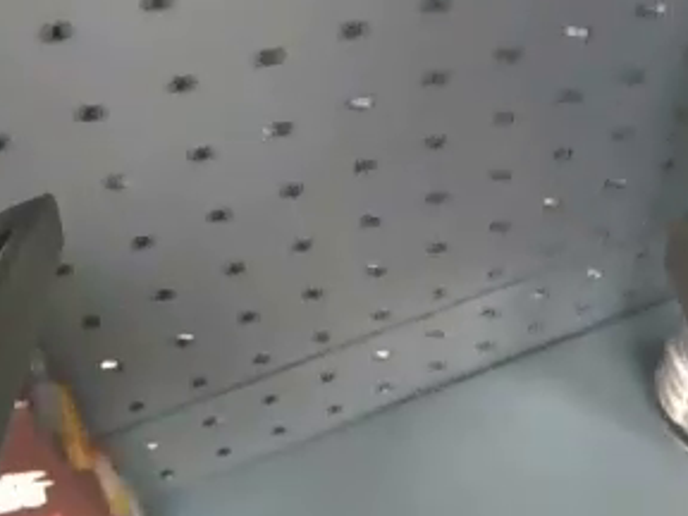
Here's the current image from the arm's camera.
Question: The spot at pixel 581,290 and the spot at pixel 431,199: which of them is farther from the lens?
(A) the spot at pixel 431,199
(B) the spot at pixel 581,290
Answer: (B) the spot at pixel 581,290

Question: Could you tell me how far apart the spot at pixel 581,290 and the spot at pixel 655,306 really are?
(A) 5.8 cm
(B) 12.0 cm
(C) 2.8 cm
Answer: (A) 5.8 cm

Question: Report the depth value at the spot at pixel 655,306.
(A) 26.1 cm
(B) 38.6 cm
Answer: (B) 38.6 cm

